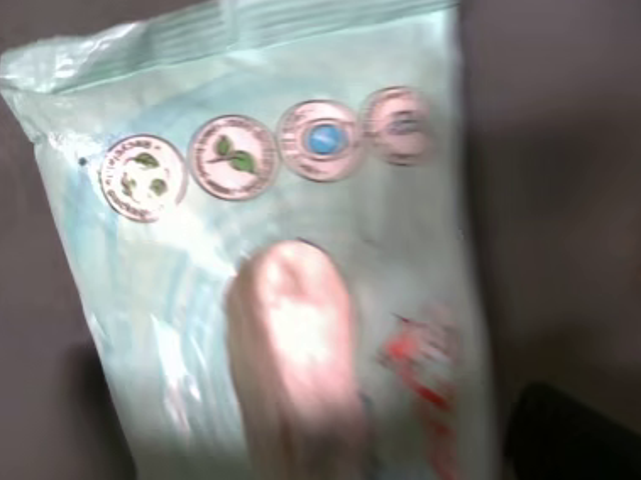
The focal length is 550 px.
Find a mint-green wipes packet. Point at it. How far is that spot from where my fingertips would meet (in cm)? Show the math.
Where the fingertips would meet: at (238, 414), depth ≈ 9.5 cm
Mint-green wipes packet: at (242, 124), depth ≈ 11.2 cm
Forward = object depth - fingertip depth = 11.2 - 9.5 = 1.7 cm
Right of the fingertips ≈ 0.1 cm
Down from the fingertips ≈ -5.3 cm
Total distance = √(forward² + right² + down²) = √(1.7² + 0.1² + (-5.3)²) = 5.6 cm
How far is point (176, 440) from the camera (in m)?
0.12
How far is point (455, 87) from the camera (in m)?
0.12
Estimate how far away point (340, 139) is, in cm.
11.4
